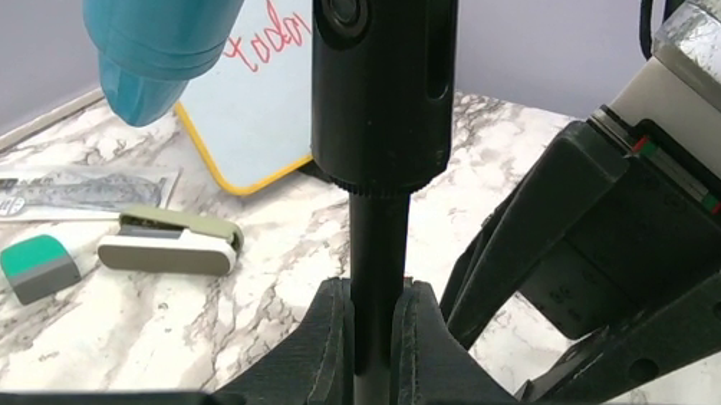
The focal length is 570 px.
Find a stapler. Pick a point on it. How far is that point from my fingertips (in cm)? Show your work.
Where the fingertips would meet: pixel (381, 296), depth ≈ 14.9 cm
Stapler: pixel (158, 240), depth ≈ 43.3 cm
Forward = object depth − fingertip depth = 43.3 − 14.9 = 28.4 cm
Right of the fingertips ≈ -18.5 cm
Down from the fingertips ≈ -0.7 cm
Straight-line distance = √(forward² + right² + down²) = √(28.4² + (-18.5)² + (-0.7)²) = 33.9 cm
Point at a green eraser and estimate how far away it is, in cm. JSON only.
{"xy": [36, 264], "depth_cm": 41.8}
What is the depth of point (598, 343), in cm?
18.9
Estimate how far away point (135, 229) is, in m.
0.451
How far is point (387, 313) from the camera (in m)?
0.119
